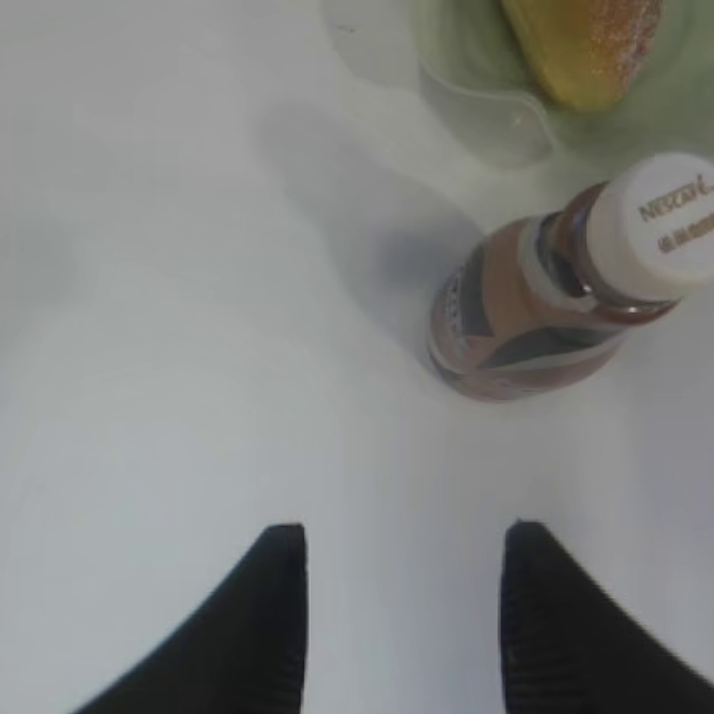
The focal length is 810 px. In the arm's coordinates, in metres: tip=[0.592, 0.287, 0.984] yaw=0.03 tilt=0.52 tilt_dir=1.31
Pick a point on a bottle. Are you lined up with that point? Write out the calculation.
Bottle: pixel (542, 304)
Spot straight below the gripper: (311, 512)
Error right in the image: about 0.056 m
Error up in the image: about 0.063 m
Image right, in the arm's axes = (cos(yaw), sin(yaw)) = (cos(0.03), sin(0.03)) = (1.000, 0.030)
Image up, in the arm's axes = (-sin(yaw), cos(yaw)) = (-0.030, 1.000)
Move = error right * image right + error up * image up = 0.056 * (1.000, 0.030) + 0.063 * (-0.030, 1.000) = (0.054, 0.065) m
Goal = tip + move = (0.592, 0.287) + (0.054, 0.065) = (0.646, 0.352) m
Distance to move = sqrt(0.054^2 + 0.065^2) = 0.085 m
Lined up (within 0.02 m)? 0.085 >= 0.02, so no
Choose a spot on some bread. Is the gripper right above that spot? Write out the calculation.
Bread: pixel (582, 43)
Spot straight below the gripper: (311, 512)
Error right in the image: about 0.095 m
Error up in the image: about 0.180 m
Image right, in the arm's axes = (cos(yaw), sin(yaw)) = (cos(0.03), sin(0.03)) = (1.000, 0.030)
Image up, in the arm's axes = (-sin(yaw), cos(yaw)) = (-0.030, 1.000)
Move = error right * image right + error up * image up = 0.095 * (1.000, 0.030) + 0.180 * (-0.030, 1.000) = (0.090, 0.183) m
Goal = tip + move = (0.592, 0.287) + (0.090, 0.183) = (0.682, 0.470) m
Distance to move = sqrt(0.090^2 + 0.183^2) = 0.204 m
Lined up (within 0.02 m)? 0.204 >= 0.02, so no
